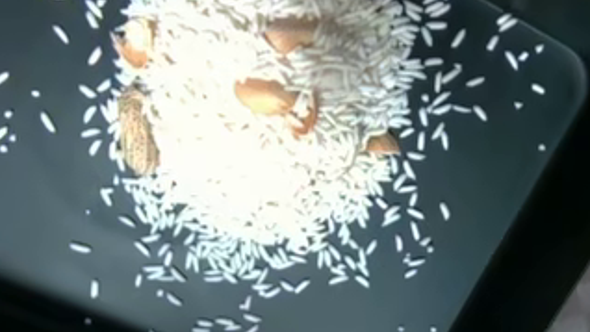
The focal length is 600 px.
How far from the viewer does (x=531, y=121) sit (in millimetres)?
196

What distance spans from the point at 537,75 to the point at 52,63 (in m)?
0.15

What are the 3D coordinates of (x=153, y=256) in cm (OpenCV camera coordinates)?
(-4.8, 3.1, 21.6)

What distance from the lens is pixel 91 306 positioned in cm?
22.3

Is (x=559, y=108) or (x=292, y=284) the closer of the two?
(x=559, y=108)

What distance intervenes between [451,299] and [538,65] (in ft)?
0.29

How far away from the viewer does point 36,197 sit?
0.21m

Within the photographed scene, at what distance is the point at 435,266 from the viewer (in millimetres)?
211

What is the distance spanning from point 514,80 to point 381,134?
0.05 m

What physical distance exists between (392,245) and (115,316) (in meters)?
0.10

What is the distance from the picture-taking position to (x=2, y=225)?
216mm

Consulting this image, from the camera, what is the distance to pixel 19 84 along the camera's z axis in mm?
204

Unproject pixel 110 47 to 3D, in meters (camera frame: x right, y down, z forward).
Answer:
(-0.056, -0.036, 0.198)

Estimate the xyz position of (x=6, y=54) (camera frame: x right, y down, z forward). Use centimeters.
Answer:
(-8.7, -3.4, 20.2)

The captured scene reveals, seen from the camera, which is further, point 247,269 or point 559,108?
point 247,269

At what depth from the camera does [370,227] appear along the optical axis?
0.21 m

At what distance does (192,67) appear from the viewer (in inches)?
7.64

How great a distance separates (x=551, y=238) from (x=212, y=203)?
0.373ft

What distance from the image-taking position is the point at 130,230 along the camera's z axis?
21.4 cm

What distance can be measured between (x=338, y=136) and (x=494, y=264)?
74 mm
